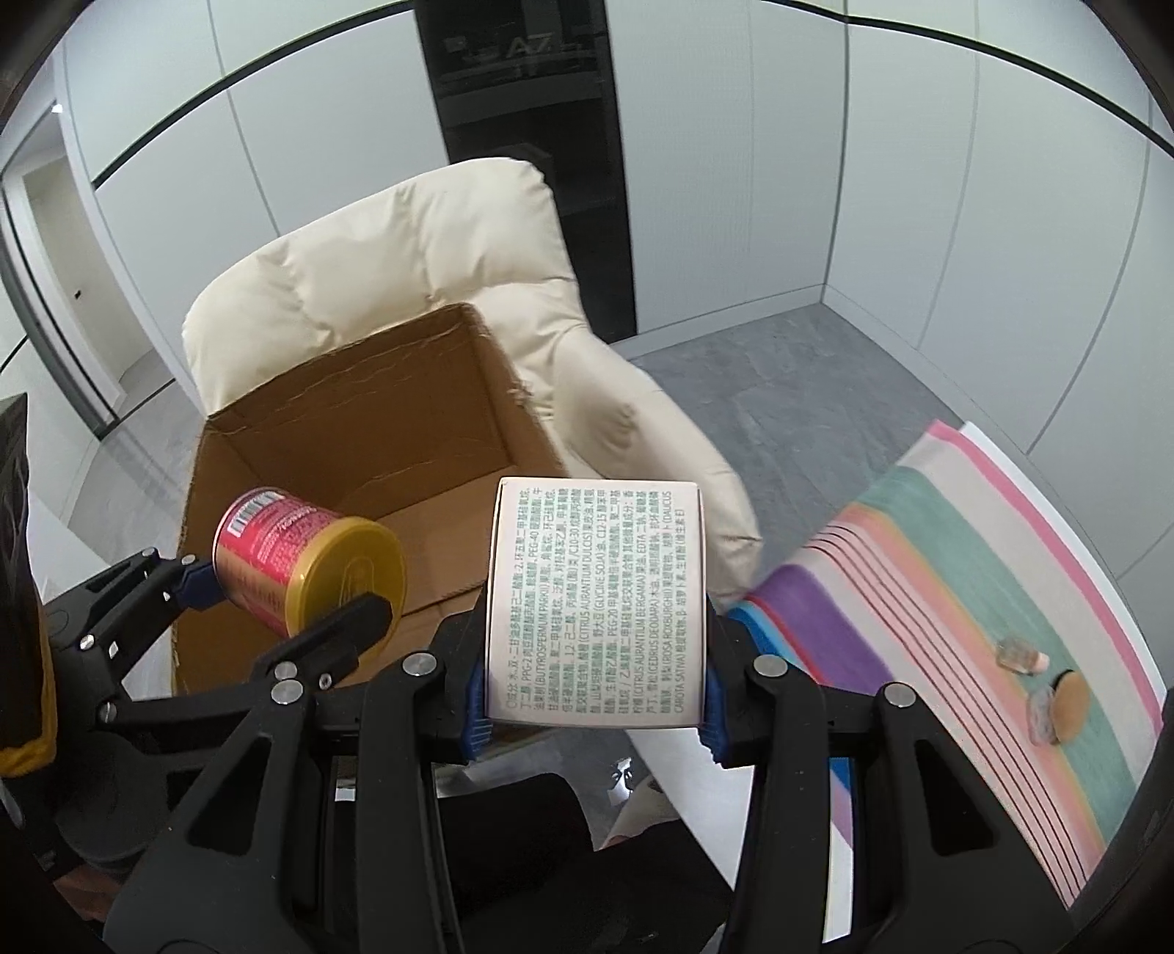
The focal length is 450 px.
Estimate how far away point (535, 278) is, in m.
0.493
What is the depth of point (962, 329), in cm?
86.0
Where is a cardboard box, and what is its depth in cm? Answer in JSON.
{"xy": [596, 568], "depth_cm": 8.7}
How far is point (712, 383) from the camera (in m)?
1.161
